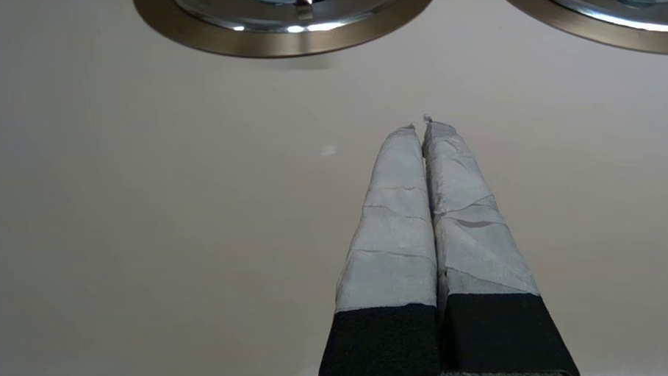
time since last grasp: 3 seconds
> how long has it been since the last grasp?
3 seconds
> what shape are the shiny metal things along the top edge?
round, like discs
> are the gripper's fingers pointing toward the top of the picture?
yes, they are
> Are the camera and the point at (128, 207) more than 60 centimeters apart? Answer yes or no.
no
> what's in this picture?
a robot gripper with two pale wrapped fingers hovers over a smooth, light surface, with two shiny metal-rimmed round things at the top edge.
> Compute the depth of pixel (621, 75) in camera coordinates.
Roughly 35.4 centimeters from the viewpoint.
